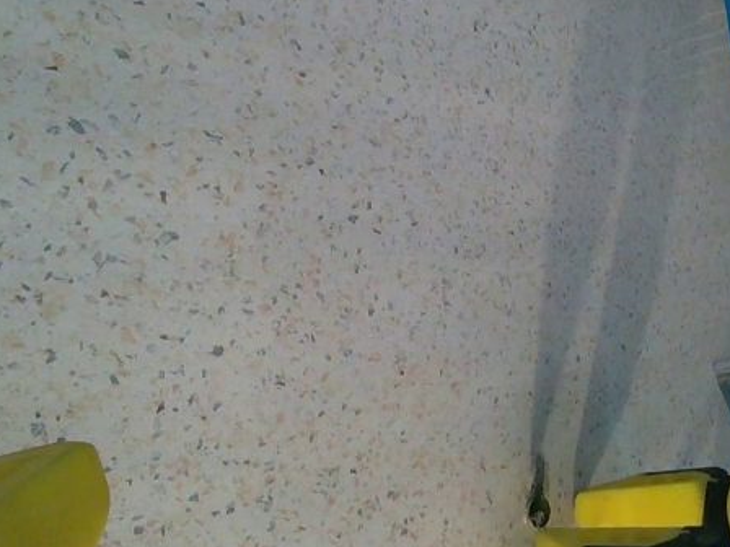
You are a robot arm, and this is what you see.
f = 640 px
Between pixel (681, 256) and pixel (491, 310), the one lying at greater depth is pixel (681, 256).
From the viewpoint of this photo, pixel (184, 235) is 19.2 centimetres away.
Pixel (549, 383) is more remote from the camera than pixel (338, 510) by 8.8 centimetres.
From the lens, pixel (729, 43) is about 55.2 centimetres away.
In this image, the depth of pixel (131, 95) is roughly 18.5 centimetres.
